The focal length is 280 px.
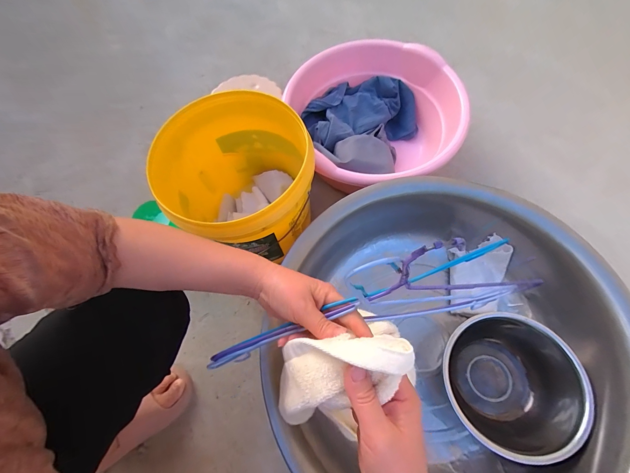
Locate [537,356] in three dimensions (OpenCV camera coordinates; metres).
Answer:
(0.374, 0.201, 0.475)

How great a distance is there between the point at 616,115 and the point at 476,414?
0.843 meters

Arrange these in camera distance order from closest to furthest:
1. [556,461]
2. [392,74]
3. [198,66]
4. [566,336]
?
[556,461] < [566,336] < [392,74] < [198,66]

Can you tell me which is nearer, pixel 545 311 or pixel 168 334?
pixel 168 334

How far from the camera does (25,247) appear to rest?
0.665 ft

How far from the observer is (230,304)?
2.051 ft

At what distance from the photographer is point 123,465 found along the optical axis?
1.686 feet

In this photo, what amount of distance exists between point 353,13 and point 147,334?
1.214 meters

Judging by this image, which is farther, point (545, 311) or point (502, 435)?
point (545, 311)

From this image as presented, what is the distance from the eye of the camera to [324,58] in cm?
66.5

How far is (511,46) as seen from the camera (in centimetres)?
81.0

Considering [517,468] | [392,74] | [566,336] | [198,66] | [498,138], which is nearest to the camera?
[517,468]

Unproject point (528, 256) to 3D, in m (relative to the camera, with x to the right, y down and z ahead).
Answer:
(0.400, 0.037, 0.530)

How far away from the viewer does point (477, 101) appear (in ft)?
2.572

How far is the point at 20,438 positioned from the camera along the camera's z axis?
0.661 feet

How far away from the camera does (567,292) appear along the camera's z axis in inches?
19.77

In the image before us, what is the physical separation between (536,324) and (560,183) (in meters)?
0.447

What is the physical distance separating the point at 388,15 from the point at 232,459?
1.420 meters

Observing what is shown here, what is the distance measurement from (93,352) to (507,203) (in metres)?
0.719

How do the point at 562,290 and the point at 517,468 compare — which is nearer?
the point at 517,468

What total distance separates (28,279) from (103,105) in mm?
932

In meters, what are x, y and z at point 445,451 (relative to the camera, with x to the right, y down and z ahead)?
(0.229, 0.378, 0.498)

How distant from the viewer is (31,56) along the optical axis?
99.7 centimetres
